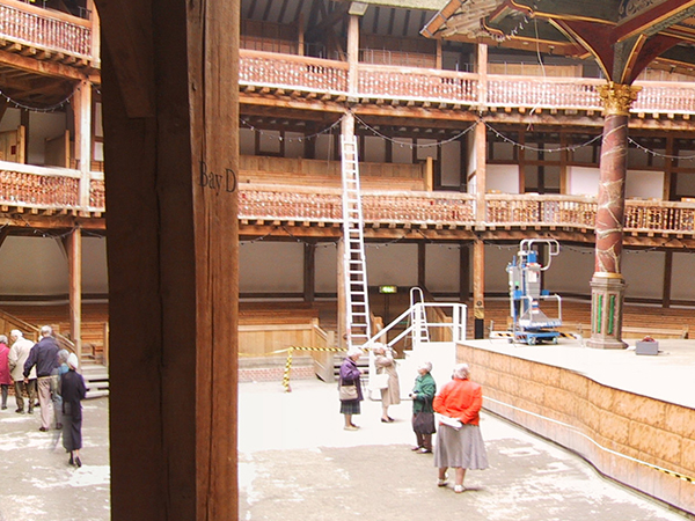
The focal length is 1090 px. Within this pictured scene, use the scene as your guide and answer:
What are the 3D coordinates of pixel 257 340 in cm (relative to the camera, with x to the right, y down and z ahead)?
(-172, 158, 2175)

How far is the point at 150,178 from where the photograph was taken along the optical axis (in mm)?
2894

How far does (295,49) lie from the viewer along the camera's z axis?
25.9m

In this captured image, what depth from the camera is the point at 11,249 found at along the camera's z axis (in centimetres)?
2394

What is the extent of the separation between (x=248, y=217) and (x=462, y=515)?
13414 millimetres

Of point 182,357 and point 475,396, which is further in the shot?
point 475,396

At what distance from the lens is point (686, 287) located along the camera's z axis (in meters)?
27.1

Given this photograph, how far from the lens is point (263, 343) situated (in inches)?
859

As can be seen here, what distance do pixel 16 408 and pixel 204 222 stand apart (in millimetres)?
14381

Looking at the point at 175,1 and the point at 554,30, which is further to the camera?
the point at 554,30

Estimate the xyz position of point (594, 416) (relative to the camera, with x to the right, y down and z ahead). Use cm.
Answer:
(261, 163, 1130)

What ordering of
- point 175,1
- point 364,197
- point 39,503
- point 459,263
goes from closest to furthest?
point 175,1, point 39,503, point 364,197, point 459,263

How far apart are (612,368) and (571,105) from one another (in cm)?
1238

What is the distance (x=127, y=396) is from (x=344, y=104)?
20.4 metres

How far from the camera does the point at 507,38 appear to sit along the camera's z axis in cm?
1734

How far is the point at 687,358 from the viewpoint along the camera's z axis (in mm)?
14745

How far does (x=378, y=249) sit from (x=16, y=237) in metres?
8.47

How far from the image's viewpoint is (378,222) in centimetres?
2314

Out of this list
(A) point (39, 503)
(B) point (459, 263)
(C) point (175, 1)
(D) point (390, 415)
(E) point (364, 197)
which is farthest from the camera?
(B) point (459, 263)

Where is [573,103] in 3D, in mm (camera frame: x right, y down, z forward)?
(5099, -3520, 24175)

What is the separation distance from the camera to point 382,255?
1083 inches

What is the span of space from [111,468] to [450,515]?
6.95 m

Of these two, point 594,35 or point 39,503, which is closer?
point 39,503
